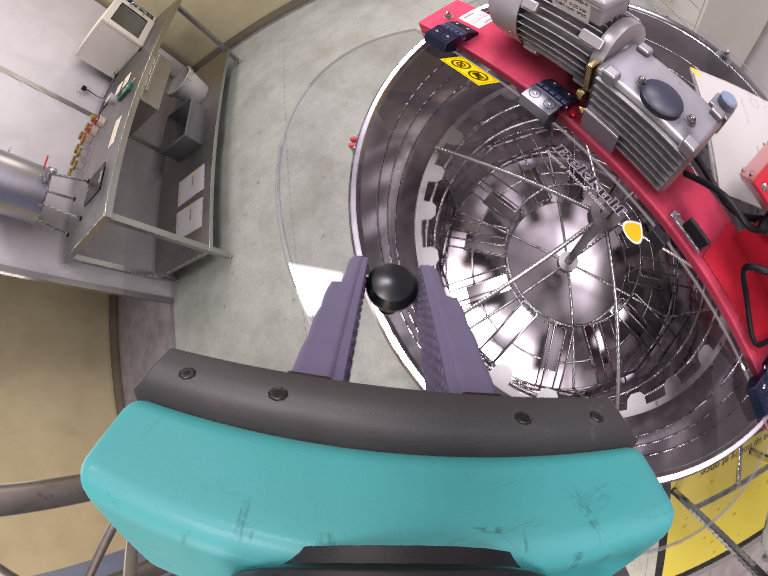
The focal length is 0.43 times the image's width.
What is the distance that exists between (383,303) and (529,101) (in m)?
0.323

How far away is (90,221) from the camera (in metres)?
1.109

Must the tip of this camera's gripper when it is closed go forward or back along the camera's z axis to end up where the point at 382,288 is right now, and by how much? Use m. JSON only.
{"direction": "back", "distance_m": 0.025}

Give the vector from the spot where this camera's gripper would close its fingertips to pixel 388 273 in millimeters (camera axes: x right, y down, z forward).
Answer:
(-2, -2, -21)

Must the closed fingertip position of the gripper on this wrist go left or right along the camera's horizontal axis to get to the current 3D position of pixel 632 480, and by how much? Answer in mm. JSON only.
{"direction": "right", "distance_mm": 51}

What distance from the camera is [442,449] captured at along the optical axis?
62 mm

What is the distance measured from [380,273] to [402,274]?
12 mm

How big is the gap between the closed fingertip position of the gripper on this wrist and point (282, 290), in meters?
1.604

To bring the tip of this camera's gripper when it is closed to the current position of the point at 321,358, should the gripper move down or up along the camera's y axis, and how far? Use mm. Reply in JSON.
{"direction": "down", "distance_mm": 28}

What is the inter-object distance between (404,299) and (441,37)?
1.394 ft

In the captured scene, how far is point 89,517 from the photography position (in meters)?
1.430

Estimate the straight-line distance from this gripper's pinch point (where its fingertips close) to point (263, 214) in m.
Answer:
1.847

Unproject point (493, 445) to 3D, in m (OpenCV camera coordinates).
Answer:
(0.024, 0.034, 0.063)

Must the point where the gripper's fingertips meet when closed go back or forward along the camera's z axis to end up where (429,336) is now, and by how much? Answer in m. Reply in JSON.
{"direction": "back", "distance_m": 0.067}

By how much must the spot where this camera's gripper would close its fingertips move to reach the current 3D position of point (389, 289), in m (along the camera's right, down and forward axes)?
(-0.002, 0.007, -0.025)

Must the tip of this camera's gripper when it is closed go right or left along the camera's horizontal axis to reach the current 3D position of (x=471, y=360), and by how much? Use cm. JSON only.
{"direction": "right", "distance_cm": 2.6}

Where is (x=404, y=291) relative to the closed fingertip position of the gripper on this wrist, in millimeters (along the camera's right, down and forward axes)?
(7, 8, -24)

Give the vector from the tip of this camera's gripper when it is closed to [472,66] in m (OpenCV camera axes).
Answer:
(0.117, -0.300, 0.168)

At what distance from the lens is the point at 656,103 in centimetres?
19.6

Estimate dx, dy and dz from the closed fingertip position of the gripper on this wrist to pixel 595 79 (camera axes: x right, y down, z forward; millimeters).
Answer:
(212, -207, 35)
